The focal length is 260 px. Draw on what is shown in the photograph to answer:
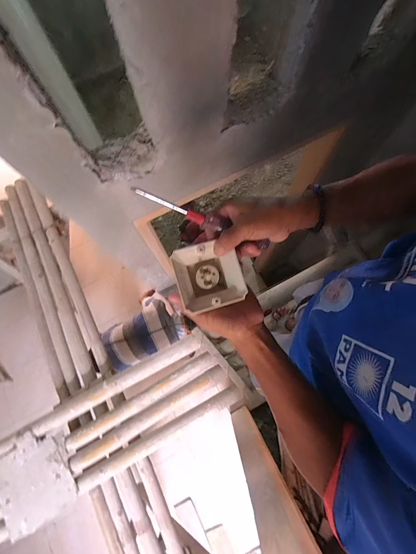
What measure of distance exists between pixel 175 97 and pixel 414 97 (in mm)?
1159

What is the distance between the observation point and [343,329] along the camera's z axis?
322 mm

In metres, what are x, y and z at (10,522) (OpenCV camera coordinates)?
(-0.925, 1.149, 1.220)

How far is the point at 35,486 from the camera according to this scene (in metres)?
1.239

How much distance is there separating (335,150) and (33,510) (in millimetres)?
2431

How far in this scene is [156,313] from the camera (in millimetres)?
1879

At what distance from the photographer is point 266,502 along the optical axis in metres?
1.103

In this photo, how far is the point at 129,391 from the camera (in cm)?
133.4

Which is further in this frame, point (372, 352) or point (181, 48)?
point (181, 48)

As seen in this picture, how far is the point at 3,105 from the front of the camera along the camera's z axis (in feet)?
1.321

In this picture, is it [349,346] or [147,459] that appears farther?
[147,459]

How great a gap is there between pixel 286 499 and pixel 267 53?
170.7 centimetres

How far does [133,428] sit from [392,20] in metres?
1.863

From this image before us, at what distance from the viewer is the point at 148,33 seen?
463 mm

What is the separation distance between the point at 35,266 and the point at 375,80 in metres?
1.926

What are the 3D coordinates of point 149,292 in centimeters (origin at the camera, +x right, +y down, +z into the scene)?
(-49.4, 13.4, 221.7)

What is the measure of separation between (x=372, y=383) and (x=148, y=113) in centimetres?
60.2

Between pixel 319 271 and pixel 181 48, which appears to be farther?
pixel 319 271

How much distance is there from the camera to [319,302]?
372 mm

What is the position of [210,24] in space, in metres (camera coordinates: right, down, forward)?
(0.005, -0.448, 0.461)

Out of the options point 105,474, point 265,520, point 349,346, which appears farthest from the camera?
point 105,474

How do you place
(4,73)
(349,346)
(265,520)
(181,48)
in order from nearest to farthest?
(349,346)
(4,73)
(181,48)
(265,520)

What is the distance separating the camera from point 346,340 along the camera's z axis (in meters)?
0.311
